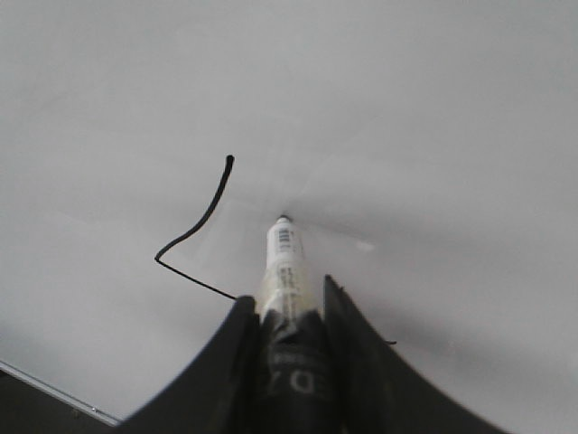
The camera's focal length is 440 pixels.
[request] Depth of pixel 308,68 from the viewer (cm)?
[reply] 17.2 cm.
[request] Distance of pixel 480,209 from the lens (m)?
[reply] 0.175 m.
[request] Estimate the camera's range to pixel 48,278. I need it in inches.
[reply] 13.1 in.
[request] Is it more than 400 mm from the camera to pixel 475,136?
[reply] No.
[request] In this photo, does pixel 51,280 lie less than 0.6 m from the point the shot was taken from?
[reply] Yes.
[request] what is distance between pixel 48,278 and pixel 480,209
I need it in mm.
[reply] 303 mm.
